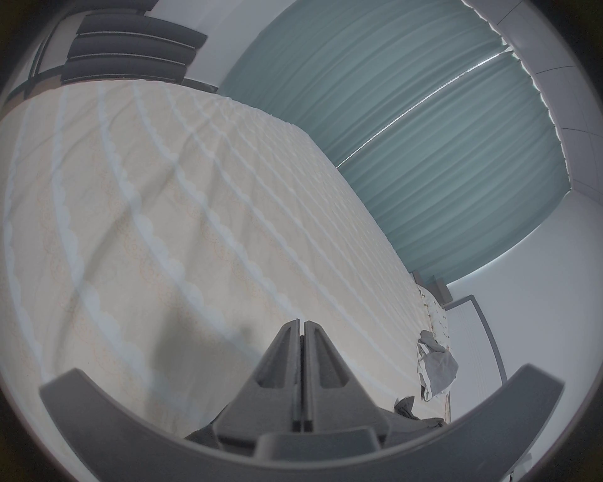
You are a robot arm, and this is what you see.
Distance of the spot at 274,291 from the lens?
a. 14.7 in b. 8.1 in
b
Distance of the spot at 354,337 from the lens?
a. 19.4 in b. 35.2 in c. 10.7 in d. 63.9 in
c
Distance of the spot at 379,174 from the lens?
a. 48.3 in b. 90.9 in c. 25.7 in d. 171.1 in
a
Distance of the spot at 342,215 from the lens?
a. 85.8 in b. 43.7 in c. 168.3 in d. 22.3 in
d
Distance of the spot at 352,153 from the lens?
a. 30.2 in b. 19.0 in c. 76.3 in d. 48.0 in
d
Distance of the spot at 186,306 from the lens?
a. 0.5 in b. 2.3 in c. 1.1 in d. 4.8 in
d
